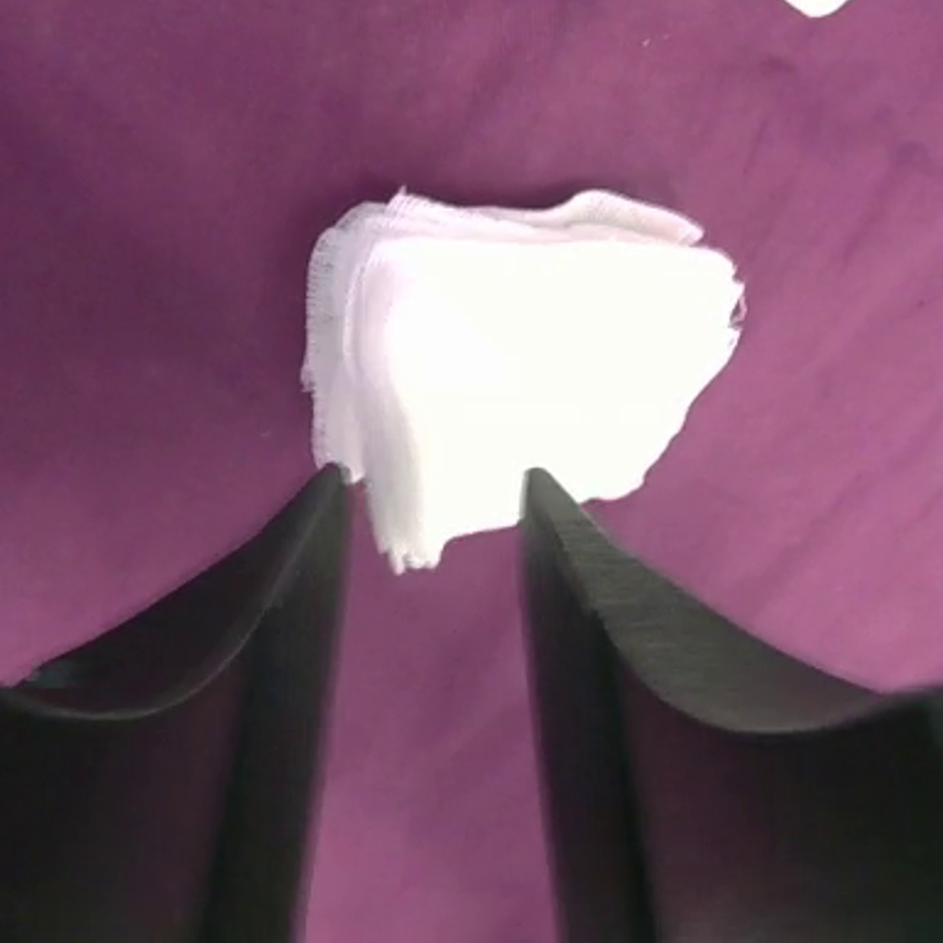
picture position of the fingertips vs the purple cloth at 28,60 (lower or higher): lower
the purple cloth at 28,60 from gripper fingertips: 8.4 centimeters
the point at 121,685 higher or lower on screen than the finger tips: lower
